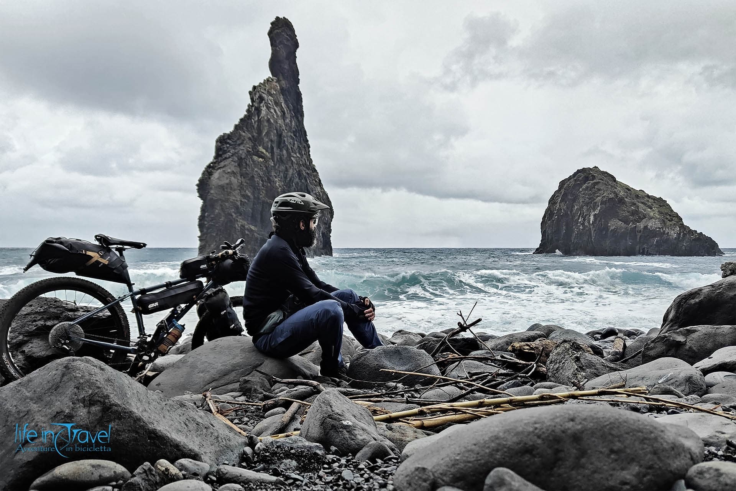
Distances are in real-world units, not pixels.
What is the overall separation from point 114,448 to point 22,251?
7885 cm

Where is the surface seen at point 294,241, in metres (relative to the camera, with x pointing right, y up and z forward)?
(-0.71, 0.03, 4.46)

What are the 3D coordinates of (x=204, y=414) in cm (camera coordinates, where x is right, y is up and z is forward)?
(-79, -82, 225)

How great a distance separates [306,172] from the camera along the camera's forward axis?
69.4 meters

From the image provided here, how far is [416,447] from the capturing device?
2.01m

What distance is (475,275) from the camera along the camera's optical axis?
21797 mm

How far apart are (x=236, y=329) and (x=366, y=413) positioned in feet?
10.9

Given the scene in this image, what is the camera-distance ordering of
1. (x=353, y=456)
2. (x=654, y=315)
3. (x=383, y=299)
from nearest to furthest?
(x=353, y=456), (x=654, y=315), (x=383, y=299)

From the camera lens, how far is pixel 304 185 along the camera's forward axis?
67.8 meters

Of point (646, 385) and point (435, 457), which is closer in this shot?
point (435, 457)

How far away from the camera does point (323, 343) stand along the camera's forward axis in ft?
13.8

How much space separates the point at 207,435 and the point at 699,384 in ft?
10.5

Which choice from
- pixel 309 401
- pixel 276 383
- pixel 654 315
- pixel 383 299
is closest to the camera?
pixel 309 401

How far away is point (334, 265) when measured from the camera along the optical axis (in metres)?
37.6

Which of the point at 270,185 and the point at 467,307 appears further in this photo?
the point at 270,185

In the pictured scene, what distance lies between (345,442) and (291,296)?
251cm

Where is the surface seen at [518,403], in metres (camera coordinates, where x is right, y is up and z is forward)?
(0.78, -0.82, 2.42)

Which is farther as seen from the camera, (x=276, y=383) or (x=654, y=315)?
(x=654, y=315)

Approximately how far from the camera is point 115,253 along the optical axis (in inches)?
188

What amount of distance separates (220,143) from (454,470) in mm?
61681

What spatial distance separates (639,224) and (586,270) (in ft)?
176

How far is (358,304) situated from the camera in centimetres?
466

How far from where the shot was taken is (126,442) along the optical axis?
1.83 meters
